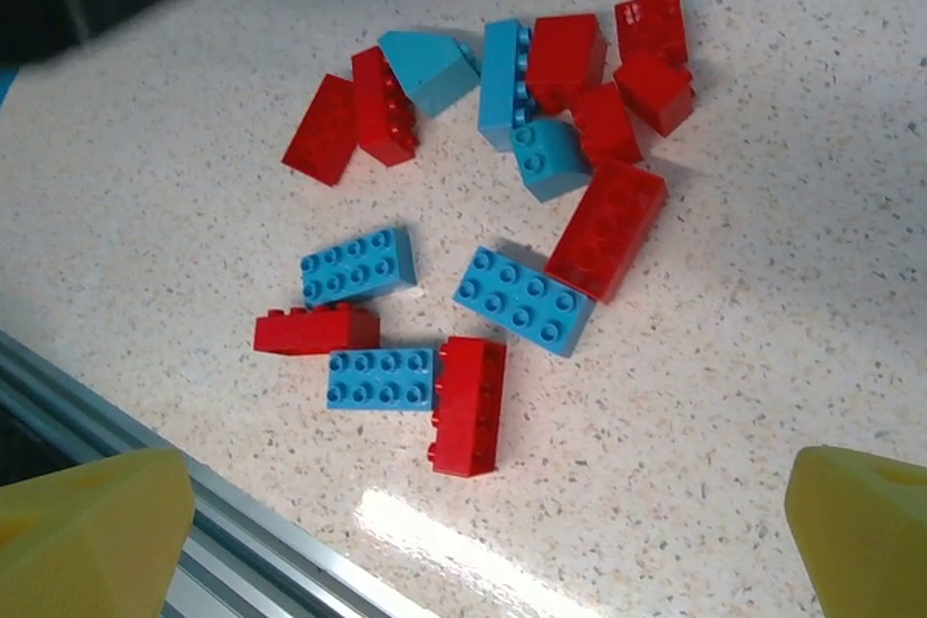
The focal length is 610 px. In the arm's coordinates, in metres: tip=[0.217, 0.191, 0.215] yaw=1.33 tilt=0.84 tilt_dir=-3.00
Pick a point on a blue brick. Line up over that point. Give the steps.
Blue brick: at (532, 305)
Going straight down, the gripper lands at: (660, 452)
Offset right in the picture: about -0.051 m
Offset up in the picture: about 0.069 m
Picture right, in the arm's axes = (cos(yaw), sin(yaw)) = (cos(1.33), sin(1.33)) = (0.238, 0.971)
Picture up, in the arm's axes = (-sin(yaw), cos(yaw)) = (-0.971, 0.238)
Move = offset right * picture right + offset up * picture up = -0.051 * (0.238, 0.971) + 0.069 * (-0.971, 0.238) = (-0.079, -0.033) m
New position = tip + move = (0.217, 0.191) + (-0.079, -0.033) = (0.138, 0.158) m
Distance to move = sqrt((-0.079)^2 + (-0.033)^2) = 0.086 m
Lined up before the move (within 0.02 m)? 0.086 >= 0.02, so no
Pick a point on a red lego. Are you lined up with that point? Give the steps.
Red lego: at (624, 196)
Going straight down, the gripper lands at: (660, 452)
Offset right in the picture: about -0.001 m
Offset up in the picture: about 0.115 m
Picture right, in the arm's axes = (cos(yaw), sin(yaw)) = (cos(1.33), sin(1.33)) = (0.238, 0.971)
Picture up, in the arm's axes = (-sin(yaw), cos(yaw)) = (-0.971, 0.238)
Move = offset right * picture right + offset up * picture up = -0.001 * (0.238, 0.971) + 0.115 * (-0.971, 0.238) = (-0.112, 0.026) m
New position = tip + move = (0.217, 0.191) + (-0.112, 0.026) = (0.105, 0.217) m
Distance to move = sqrt((-0.112)^2 + 0.026^2) = 0.115 m
Lined up (within 0.02 m)? 0.115 >= 0.02, so no
